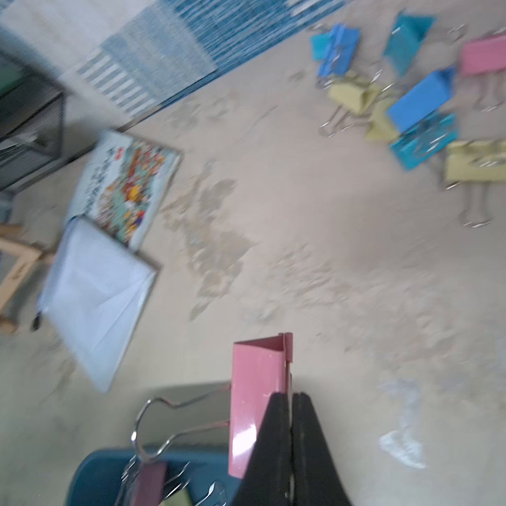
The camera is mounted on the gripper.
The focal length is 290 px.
Edge to edge, how wide is the blue binder clip located at [428, 138]?
3.1 centimeters or so.
How far is the pink clip located at [495, 53] away from the blue binder clip located at [428, 138]?
8.8 centimeters
